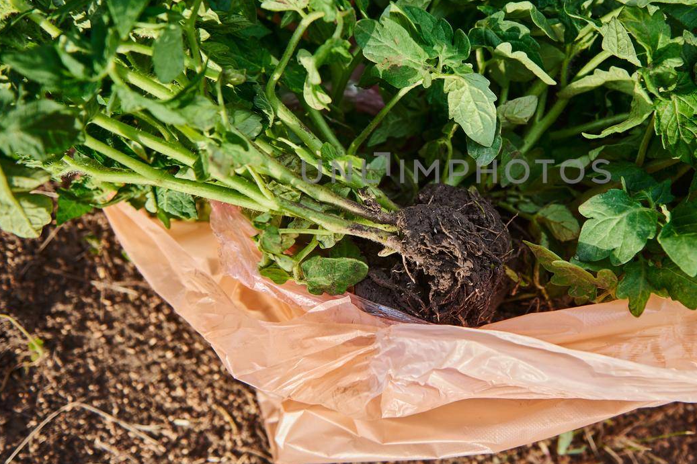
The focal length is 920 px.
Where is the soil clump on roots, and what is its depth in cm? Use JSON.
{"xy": [445, 260], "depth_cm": 48.7}
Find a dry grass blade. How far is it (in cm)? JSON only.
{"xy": [97, 412], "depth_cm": 60.7}
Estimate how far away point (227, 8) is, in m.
0.458
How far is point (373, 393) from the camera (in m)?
0.496
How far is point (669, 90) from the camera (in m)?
0.450
